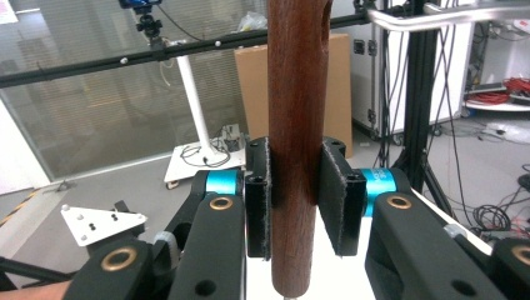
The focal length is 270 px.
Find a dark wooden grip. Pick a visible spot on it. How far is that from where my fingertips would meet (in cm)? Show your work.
Where the fingertips would meet: pixel (286, 165), depth ≈ 11.2 cm
Dark wooden grip: pixel (299, 16), depth ≈ 7.6 cm
Ahead = object depth - fingertip depth = 7.6 - 11.2 = -3.6 cm
Right of the fingertips ≈ 0.1 cm
Down from the fingertips ≈ -4.4 cm
Total distance = sqrt(ahead^2 + right^2 + down^2) = sqrt((-3.6)^2 + 0.1^2 + (-4.4)^2) = 5.7 cm
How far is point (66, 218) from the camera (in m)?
0.282
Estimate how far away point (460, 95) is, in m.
2.159
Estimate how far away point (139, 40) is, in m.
2.239
